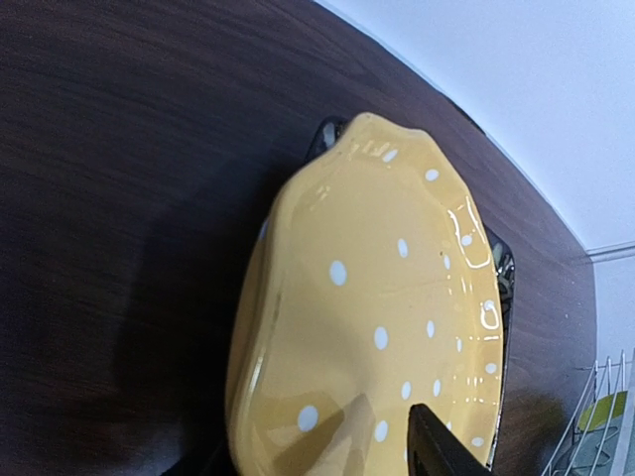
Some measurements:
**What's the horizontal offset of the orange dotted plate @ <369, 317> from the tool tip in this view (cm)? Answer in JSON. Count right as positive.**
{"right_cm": 1.7}

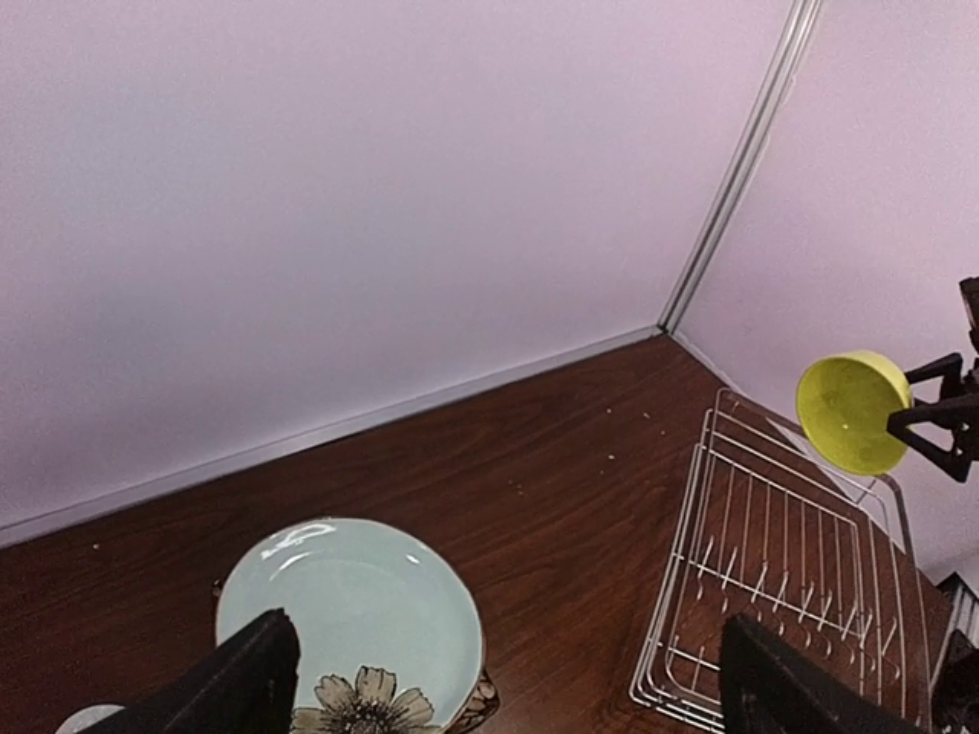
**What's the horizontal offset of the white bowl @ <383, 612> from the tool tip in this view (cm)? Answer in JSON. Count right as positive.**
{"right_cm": -9.4}

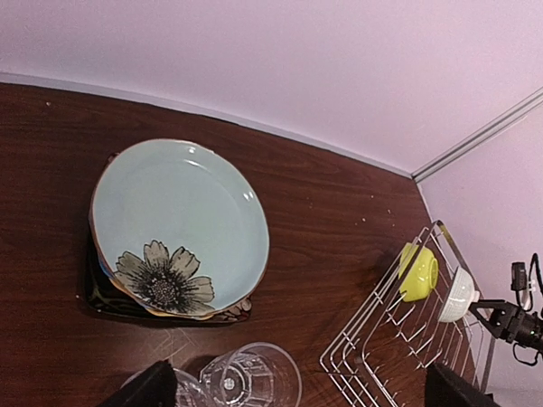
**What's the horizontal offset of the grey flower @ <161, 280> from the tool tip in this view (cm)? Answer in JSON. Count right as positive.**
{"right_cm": -13.0}

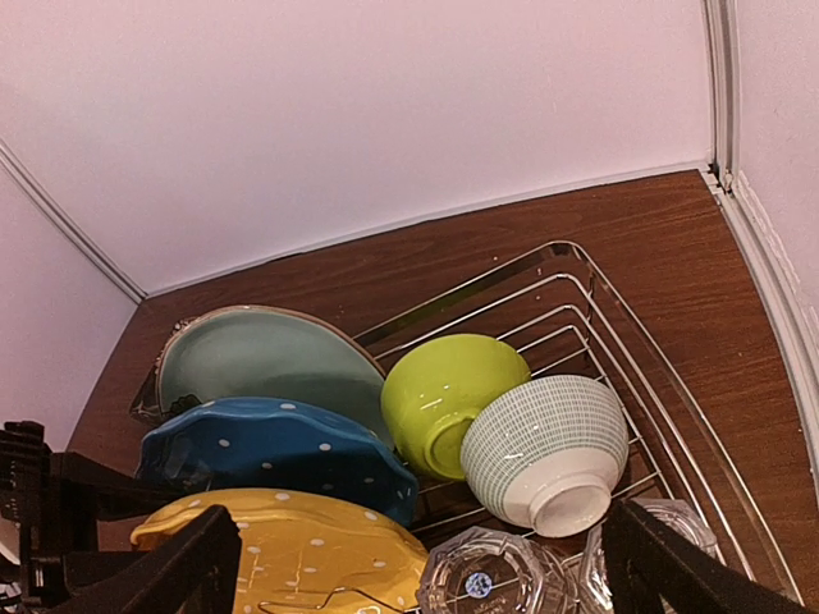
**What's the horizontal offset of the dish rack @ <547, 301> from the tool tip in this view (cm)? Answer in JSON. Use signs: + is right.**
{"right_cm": 12.7}

